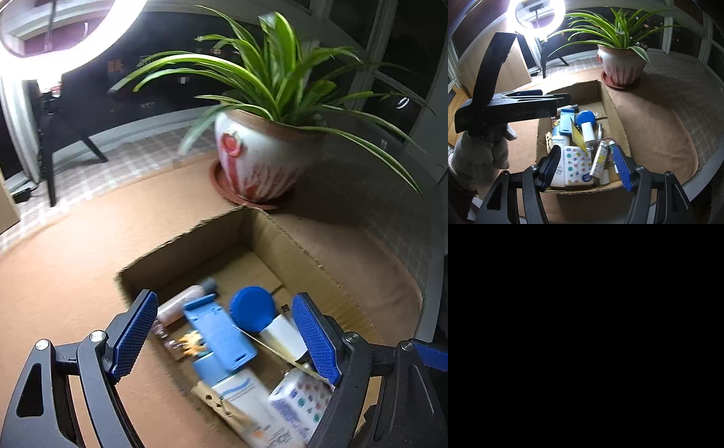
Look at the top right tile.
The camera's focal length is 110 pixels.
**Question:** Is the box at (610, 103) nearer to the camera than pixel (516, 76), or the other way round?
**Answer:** The box at (610, 103) is closest.

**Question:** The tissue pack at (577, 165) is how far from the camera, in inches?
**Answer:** Around 7.1 inches.

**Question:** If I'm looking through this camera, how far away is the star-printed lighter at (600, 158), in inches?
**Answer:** I'd estimate 7.7 inches.

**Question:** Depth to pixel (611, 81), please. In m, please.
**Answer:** The camera is 0.340 metres from pixel (611, 81).

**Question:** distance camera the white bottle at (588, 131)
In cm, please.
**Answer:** Looks like 22.6 centimetres.

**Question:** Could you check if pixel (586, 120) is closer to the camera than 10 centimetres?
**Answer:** Nope

